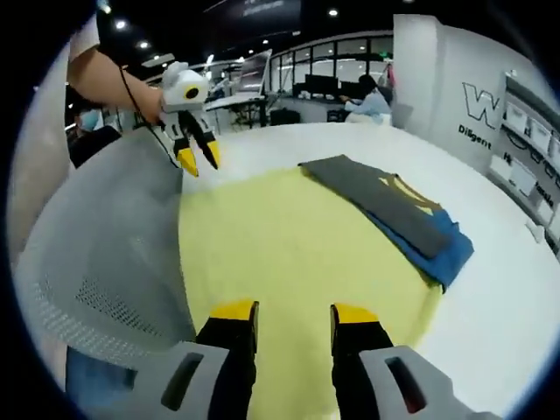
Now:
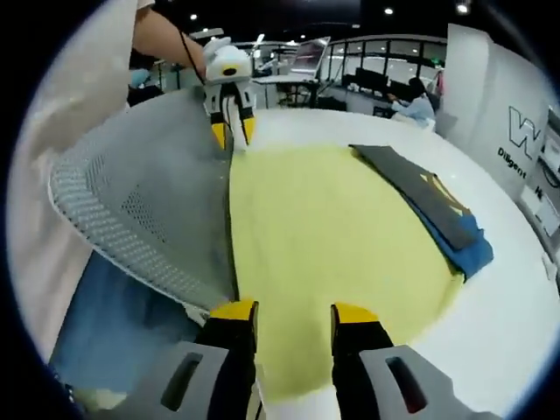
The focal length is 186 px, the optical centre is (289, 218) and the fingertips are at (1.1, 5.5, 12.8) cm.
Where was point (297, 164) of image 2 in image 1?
[245, 198]
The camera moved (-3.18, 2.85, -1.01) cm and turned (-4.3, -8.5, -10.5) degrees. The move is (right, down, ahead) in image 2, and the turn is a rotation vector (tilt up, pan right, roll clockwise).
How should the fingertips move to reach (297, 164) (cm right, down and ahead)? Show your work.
Match in image 1: (245, 198)
Lens distortion: small
With the camera's turn undone = (245, 198) rotated by (4.3, 8.5, 10.5) degrees = (278, 179)
Parallax in x = 278 - 297 = -19 px
Pixels from centre = 278 - 289 = -11 px
Depth = (focal length * move right - pixels from centre * move ahead) / parallax = (186 * (-3.18) - (-11) * (-1.01)) / (-19) = (-591.48 - 11.11) / (-19) = -602.59 / (-19) = 31.7 cm
Right of the camera: about 1.2 cm
Down from the camera: about -9.5 cm
From the fingertips = (right, down, depth) - fingertips = (1.2, -9.5, 31.7) - (1.1, 5.5, 12.8) = (0.1, -15.0, 18.9) cm
Would the fingertips close on that exact spot? no
